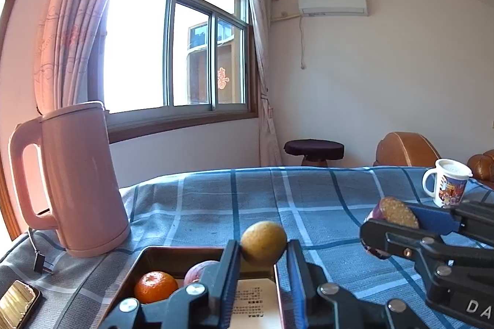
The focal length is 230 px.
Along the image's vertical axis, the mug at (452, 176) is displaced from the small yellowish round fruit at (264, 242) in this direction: up.
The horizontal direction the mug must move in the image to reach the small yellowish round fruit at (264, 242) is left.
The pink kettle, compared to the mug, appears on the left side in the image.
